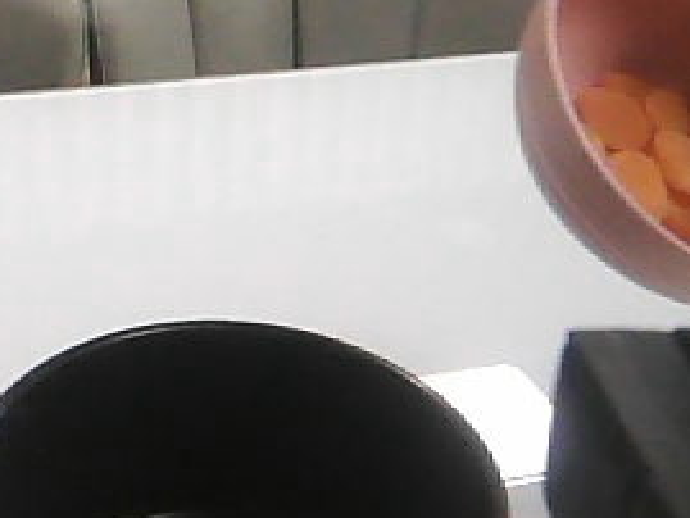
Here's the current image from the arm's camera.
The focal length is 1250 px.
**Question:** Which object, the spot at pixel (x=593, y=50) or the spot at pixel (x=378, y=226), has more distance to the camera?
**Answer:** Between the spot at pixel (x=593, y=50) and the spot at pixel (x=378, y=226), the object deeper in the scene is the spot at pixel (x=378, y=226).

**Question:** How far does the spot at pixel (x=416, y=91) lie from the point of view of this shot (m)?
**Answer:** From the lens, the spot at pixel (x=416, y=91) is about 0.960 metres away.

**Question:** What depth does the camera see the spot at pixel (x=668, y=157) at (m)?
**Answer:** The camera sees the spot at pixel (x=668, y=157) at a depth of 0.434 metres.

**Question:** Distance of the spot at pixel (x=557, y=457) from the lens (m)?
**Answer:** The spot at pixel (x=557, y=457) has a depth from the camera of 0.116 metres.

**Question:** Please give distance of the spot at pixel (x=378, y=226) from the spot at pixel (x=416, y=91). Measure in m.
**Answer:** From the spot at pixel (x=378, y=226) to the spot at pixel (x=416, y=91) it is 0.229 metres.

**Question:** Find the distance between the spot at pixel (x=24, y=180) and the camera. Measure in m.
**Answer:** In camera coordinates, the spot at pixel (x=24, y=180) has a depth of 0.770 metres.

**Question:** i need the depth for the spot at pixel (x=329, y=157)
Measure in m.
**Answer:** The range from the camera to the spot at pixel (x=329, y=157) is 0.842 metres.

